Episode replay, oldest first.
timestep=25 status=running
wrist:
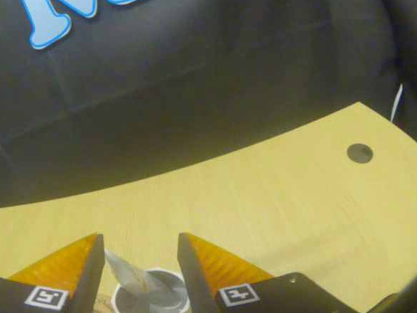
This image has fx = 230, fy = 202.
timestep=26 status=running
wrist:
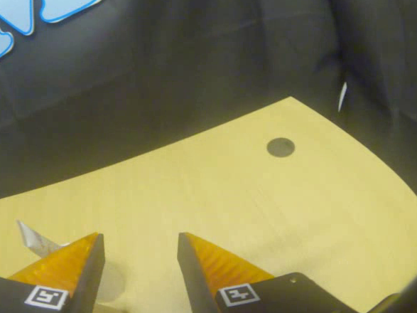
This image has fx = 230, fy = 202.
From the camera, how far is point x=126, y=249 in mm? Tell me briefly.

Depth: 296 mm.

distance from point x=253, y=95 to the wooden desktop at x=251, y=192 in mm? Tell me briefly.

Roughly 295 mm in a straight line.

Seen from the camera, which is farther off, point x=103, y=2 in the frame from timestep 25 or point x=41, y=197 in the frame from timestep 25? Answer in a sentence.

I'd go with point x=41, y=197 in the frame from timestep 25.

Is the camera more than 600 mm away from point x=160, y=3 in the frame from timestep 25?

no

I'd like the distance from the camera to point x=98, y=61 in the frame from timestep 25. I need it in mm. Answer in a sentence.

The camera is 366 mm from point x=98, y=61 in the frame from timestep 25.

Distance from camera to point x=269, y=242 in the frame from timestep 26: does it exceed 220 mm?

yes

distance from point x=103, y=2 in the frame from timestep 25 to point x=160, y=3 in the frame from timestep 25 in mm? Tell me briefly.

Looks like 105 mm.

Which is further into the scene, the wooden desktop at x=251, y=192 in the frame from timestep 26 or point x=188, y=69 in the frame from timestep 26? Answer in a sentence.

My answer is point x=188, y=69 in the frame from timestep 26.

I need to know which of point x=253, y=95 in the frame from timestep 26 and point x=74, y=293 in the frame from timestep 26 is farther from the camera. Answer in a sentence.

That would be point x=253, y=95 in the frame from timestep 26.

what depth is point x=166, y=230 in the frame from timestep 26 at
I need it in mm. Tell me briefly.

Roughly 321 mm.

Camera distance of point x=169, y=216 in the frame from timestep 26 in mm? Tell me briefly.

Approximately 342 mm.

